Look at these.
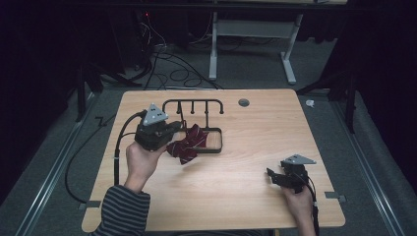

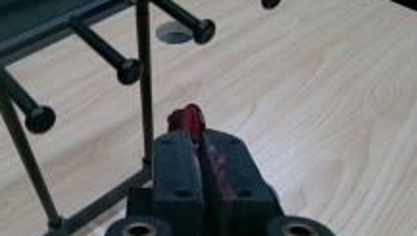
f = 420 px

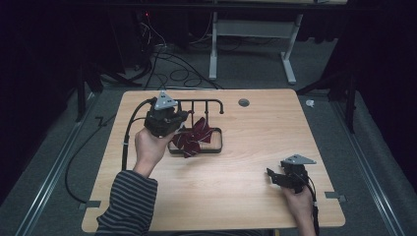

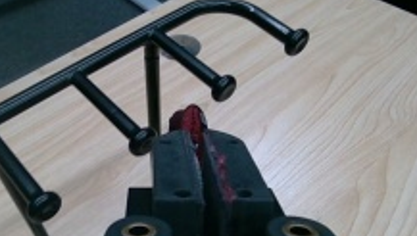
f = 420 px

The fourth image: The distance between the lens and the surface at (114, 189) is 35.8 centimetres.
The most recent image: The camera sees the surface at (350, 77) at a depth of 47.0 centimetres.
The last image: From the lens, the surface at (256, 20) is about 21.1 centimetres away.
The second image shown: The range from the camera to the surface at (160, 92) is 44.1 centimetres.
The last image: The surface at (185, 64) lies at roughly 18.8 centimetres from the camera.
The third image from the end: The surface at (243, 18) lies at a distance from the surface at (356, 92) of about 17.3 centimetres.
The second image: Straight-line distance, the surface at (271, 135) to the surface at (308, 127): 3.8 centimetres.
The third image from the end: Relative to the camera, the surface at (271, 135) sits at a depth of 40.7 centimetres.
